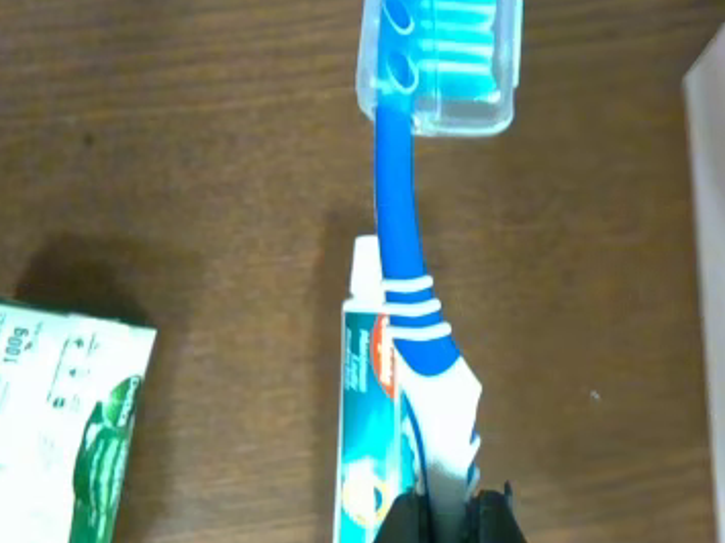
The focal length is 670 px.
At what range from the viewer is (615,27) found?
212 millimetres

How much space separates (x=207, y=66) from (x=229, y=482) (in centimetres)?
14.0

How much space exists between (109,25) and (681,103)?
0.197 meters

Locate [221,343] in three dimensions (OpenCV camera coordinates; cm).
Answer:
(-4.5, 2.4, 22.5)

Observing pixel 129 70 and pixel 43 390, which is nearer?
pixel 43 390

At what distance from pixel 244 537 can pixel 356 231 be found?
105 millimetres

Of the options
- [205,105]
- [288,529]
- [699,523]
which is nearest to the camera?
[699,523]

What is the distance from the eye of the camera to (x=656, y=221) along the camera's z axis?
0.664 ft

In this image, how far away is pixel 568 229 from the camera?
208 millimetres

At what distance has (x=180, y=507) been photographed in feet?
0.727

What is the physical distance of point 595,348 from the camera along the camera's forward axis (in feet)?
0.662

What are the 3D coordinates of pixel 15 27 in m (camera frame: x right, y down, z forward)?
(-0.120, -0.085, 0.254)

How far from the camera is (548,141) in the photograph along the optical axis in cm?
21.2

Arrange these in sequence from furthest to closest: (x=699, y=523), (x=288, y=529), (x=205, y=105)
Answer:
(x=205, y=105), (x=288, y=529), (x=699, y=523)

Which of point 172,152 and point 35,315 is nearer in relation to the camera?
point 35,315

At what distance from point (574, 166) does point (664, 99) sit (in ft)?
0.122

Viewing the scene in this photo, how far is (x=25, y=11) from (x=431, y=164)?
0.509ft

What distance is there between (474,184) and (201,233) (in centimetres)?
9.3

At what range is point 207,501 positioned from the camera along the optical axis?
0.722 feet

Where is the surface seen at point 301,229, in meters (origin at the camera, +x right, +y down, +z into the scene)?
(-0.019, -0.014, 0.225)

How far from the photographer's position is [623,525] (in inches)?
7.64

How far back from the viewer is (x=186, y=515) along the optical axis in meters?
0.221

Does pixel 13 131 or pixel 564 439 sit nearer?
pixel 564 439
